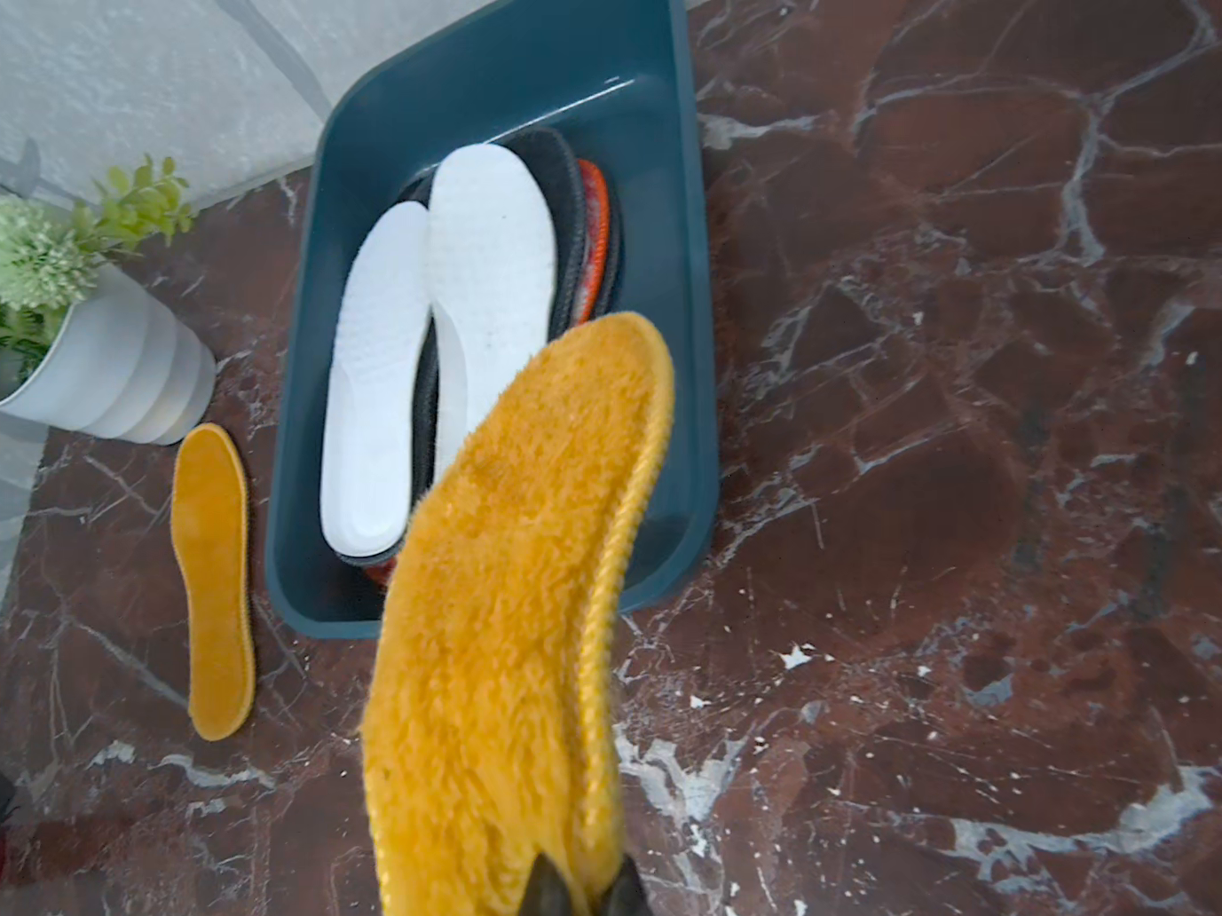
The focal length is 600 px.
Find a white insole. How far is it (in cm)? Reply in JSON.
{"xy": [387, 304], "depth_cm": 37.5}
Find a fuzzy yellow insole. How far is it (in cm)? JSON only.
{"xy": [209, 485], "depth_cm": 46.8}
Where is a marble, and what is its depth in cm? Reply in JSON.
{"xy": [1032, 697], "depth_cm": 24.0}
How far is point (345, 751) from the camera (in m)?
0.365
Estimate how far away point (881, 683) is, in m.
0.262
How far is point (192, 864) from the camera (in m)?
0.392
